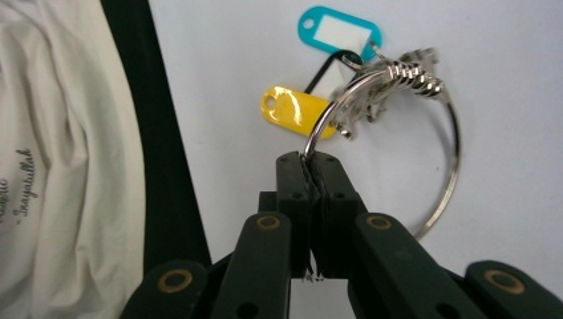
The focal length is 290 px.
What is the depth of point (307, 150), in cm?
12.7
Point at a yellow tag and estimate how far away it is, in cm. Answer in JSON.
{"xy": [292, 109], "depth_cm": 16.1}
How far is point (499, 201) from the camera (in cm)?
13.9
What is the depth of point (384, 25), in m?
0.15
